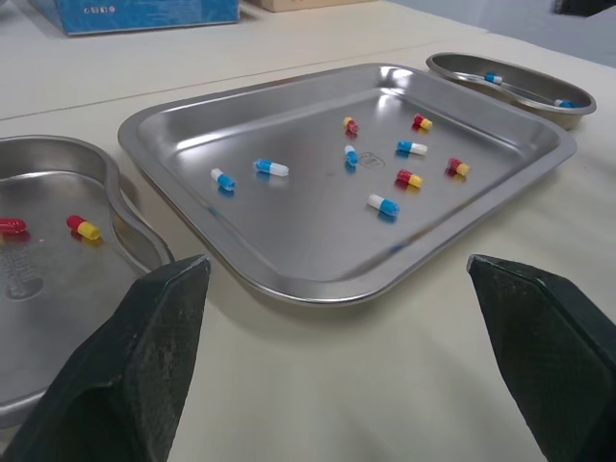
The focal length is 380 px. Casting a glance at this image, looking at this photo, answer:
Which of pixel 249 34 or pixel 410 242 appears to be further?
pixel 249 34

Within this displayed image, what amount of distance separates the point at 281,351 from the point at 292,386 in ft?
0.050

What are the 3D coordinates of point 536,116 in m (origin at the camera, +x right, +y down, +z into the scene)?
(0.192, -0.099, 0.319)

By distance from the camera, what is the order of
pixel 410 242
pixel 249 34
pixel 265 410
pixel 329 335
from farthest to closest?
1. pixel 249 34
2. pixel 410 242
3. pixel 329 335
4. pixel 265 410

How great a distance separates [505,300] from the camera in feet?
0.281

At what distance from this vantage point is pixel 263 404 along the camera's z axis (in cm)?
14.0

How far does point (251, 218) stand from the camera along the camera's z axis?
0.221 metres

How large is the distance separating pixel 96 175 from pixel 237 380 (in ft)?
0.502

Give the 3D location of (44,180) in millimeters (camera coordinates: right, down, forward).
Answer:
(-158, -32, 223)

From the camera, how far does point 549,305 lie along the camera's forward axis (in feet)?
0.234

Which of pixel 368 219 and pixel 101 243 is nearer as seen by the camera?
pixel 101 243

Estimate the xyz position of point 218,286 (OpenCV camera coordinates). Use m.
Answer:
(-0.043, 0.025, 0.178)

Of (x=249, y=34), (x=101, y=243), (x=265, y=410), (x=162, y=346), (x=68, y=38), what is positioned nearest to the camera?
(x=162, y=346)

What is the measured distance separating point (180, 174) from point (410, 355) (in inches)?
6.95

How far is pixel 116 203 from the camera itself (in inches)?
7.06

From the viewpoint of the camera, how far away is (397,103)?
0.376 meters

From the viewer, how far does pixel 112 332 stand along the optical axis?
6.3 cm

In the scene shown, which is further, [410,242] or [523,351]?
[410,242]

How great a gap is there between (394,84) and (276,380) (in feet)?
1.108

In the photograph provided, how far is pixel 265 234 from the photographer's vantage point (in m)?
0.211

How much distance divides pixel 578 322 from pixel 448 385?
3.95 inches

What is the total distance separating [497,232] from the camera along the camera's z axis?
0.769 ft

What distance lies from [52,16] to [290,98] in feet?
1.120
